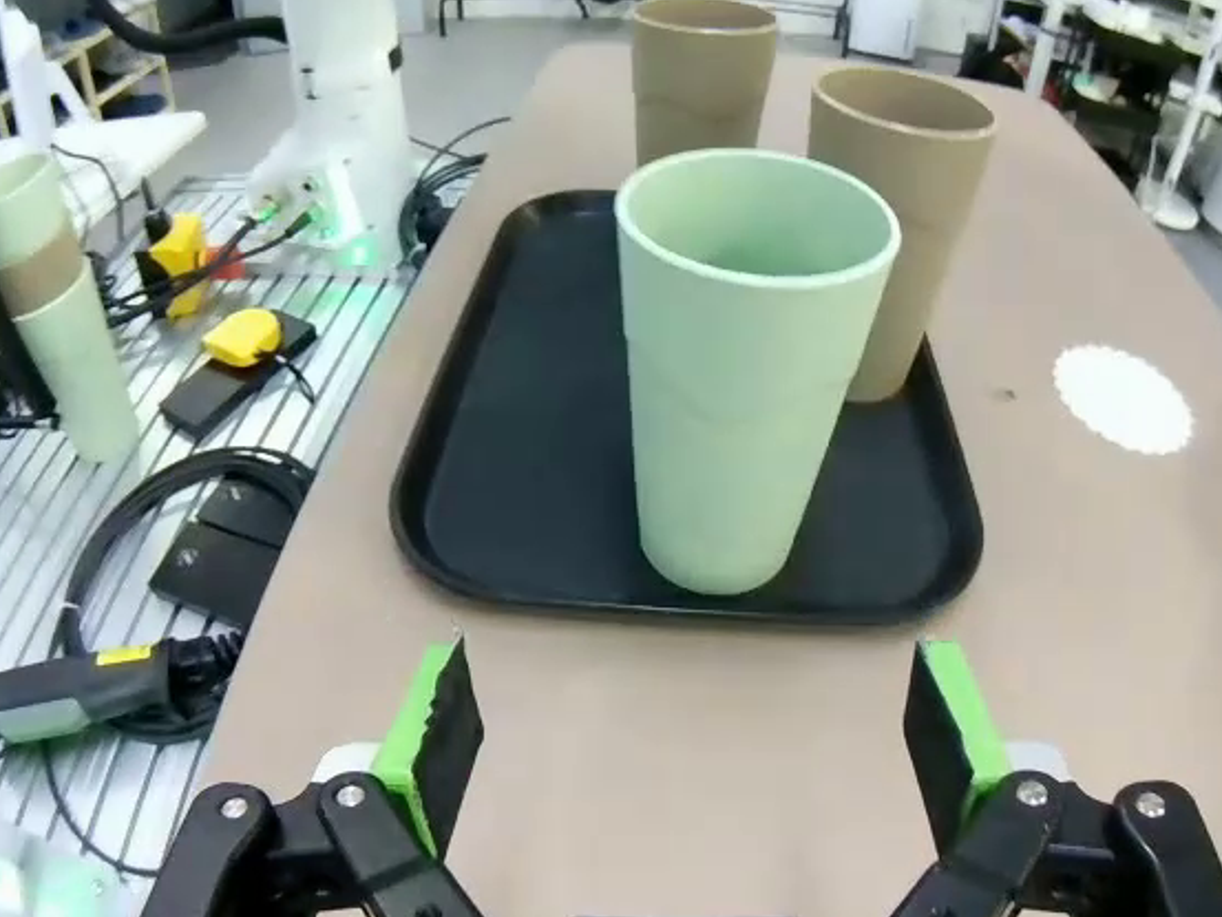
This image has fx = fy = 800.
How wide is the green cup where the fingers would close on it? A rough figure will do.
Roughly 73 millimetres
